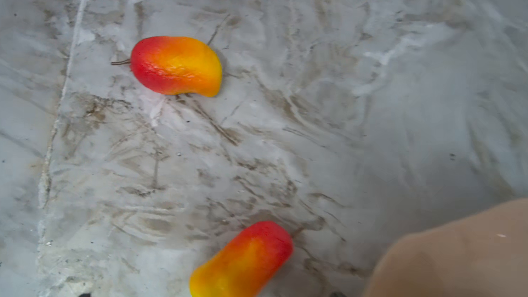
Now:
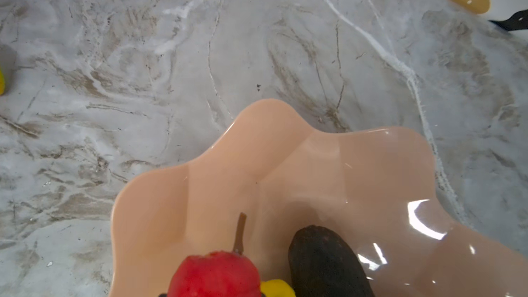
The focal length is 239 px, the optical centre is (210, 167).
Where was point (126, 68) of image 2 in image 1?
[322, 100]
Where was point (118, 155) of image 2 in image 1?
[307, 184]
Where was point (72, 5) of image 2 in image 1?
[279, 26]
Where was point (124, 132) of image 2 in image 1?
[314, 163]
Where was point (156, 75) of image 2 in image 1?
[350, 115]
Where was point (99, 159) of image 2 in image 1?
[289, 183]
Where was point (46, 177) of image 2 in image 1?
[240, 185]
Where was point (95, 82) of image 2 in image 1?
[292, 106]
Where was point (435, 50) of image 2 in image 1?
out of view
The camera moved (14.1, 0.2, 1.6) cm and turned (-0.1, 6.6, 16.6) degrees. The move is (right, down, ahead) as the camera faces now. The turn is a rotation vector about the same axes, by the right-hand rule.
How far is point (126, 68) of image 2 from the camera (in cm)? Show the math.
In image 1: (322, 100)
Lens distortion: small, but non-square pixels can throw off triangulation
Depth by eye ≈ 22.7 cm
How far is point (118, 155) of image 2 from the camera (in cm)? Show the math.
In image 1: (307, 184)
Lens distortion: small
With the camera's turn undone = (307, 184) rotated by (0.1, -6.6, -16.6) degrees = (277, 159)
Disparity in x = 277 - 118 = 159 px
Pixels from centre = 277 - 210 = 67 px
Depth = (focal length * move right - pixels from centre * move ahead) / disparity = (239 * 14.1 - 67 * 1.6) / 159 = (3369.9 - 107.2) / 159 = 3262.7 / 159 = 20.5 cm
